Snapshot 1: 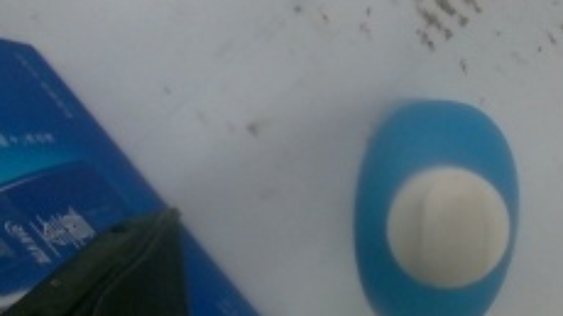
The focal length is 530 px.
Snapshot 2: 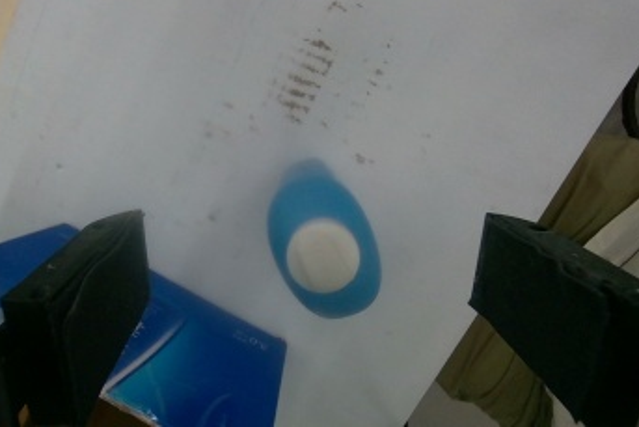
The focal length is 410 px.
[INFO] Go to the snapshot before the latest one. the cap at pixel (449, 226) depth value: 13.8 centimeters
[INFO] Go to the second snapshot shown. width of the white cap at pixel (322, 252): 3.2 centimeters
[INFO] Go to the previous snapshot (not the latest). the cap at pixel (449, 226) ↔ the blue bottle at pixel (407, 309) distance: 4.3 centimeters
